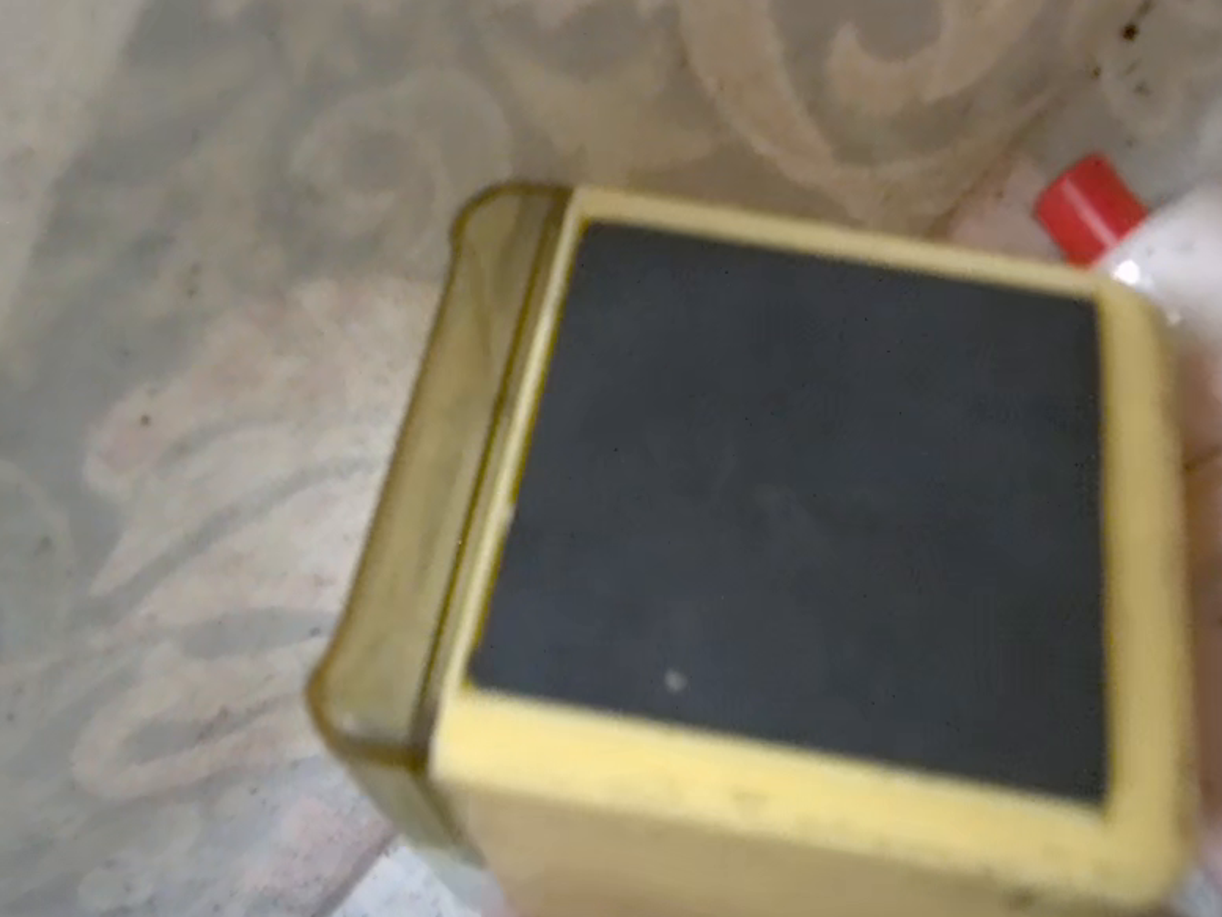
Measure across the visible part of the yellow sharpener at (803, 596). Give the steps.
Actual size ~ 5.4 cm
Opposite edges: (373, 521), (1192, 664)
Size in pixels = sqrt((1192 - 373)**2 + (664 - 521)**2) = 831 px
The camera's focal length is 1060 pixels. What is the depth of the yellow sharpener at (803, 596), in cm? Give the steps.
Distance = focal length * actual size / size in pixels = 1060 * 5.4 / 831 = 6.9 cm
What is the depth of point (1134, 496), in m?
0.071
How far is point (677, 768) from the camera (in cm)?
6.5
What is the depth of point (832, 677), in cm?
6.7
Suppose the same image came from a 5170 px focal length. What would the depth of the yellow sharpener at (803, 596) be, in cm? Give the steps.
Distance = focal length * actual size / size in pixels = 5170 * 5.4 / 831 = 33.6 cm
